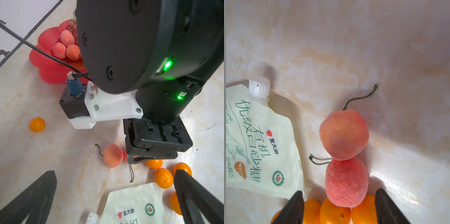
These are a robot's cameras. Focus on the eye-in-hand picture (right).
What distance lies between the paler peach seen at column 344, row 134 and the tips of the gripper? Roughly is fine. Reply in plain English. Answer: Distance from the fingertips to the paler peach seen at column 344, row 134: 4 centimeters.
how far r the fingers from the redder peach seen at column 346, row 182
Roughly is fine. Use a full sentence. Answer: Measured at the fingertips, my distance to the redder peach seen at column 346, row 182 is 2 centimeters.
